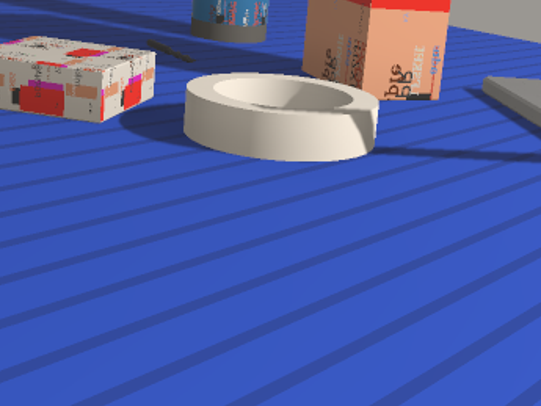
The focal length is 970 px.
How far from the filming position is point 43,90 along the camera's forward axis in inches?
20.76

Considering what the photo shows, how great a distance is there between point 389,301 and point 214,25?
53.4 cm

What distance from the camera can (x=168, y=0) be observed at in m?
1.058

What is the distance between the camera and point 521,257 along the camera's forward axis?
1.236 feet

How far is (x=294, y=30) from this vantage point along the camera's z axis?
0.930 m

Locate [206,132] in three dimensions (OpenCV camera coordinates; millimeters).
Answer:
(-32, -36, 497)

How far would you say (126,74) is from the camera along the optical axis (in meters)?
0.548

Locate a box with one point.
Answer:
(58,79)

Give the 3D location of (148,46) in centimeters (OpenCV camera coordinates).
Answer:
(-9.5, -12.3, 76.9)

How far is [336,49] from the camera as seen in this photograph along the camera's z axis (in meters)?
0.671

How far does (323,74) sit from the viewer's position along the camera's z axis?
691 mm

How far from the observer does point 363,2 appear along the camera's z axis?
2.070 ft
